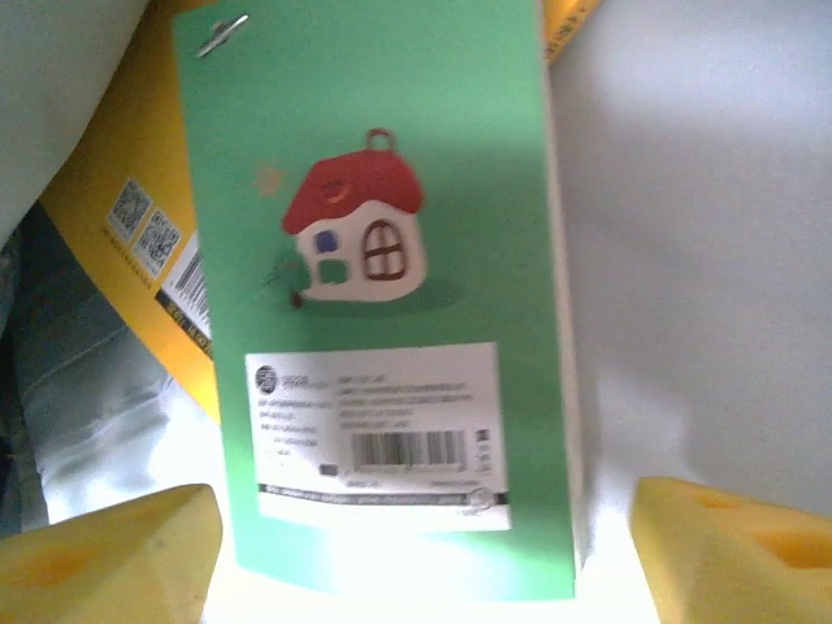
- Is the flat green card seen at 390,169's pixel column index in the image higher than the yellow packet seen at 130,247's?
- yes
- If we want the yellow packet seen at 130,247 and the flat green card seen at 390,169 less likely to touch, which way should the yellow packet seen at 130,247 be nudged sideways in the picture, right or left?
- left
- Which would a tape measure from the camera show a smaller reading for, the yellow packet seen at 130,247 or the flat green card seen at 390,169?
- the flat green card
